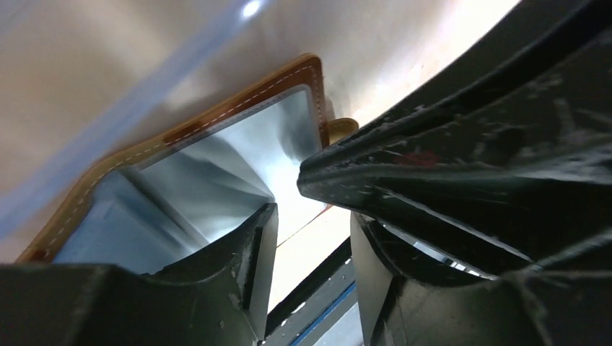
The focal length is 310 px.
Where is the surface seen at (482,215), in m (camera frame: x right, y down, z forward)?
(0.049, 0.012, 0.089)

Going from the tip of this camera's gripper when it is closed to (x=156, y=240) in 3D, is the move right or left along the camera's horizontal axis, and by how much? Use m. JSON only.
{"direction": "left", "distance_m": 0.056}

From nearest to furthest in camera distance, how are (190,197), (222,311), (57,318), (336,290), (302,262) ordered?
(57,318)
(222,311)
(190,197)
(302,262)
(336,290)

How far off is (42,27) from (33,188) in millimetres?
43

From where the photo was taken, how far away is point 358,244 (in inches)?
4.37

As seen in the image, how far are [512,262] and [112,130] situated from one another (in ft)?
0.40

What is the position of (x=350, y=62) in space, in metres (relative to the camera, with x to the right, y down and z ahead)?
(0.016, -0.046, 0.130)

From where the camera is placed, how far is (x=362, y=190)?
0.10 metres

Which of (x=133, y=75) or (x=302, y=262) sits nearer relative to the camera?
(x=133, y=75)

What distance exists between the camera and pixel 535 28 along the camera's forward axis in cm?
6.1

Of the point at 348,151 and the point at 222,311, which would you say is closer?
the point at 222,311

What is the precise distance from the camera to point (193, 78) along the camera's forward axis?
0.09 meters

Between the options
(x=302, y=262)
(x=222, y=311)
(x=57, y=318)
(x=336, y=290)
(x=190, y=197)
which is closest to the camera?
(x=57, y=318)

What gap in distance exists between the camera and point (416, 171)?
77mm

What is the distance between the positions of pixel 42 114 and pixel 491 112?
0.10 m

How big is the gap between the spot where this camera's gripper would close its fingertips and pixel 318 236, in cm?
6.7

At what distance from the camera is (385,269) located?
7.5 cm

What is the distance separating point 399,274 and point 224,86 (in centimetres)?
7.6

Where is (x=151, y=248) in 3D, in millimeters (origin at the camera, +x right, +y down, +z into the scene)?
(-57, 27, 111)

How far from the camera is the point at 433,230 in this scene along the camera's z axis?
0.358ft

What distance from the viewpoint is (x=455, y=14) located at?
6.16 inches

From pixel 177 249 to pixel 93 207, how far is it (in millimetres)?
38

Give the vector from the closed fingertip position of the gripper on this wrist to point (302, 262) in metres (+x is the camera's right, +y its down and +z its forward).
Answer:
(-0.006, 0.043, 0.071)

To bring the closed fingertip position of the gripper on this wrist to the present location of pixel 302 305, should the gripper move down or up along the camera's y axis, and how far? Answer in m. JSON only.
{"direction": "down", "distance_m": 0.098}

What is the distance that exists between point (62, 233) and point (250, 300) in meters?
0.06

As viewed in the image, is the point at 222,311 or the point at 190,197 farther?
the point at 190,197

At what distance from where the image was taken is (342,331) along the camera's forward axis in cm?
41.6
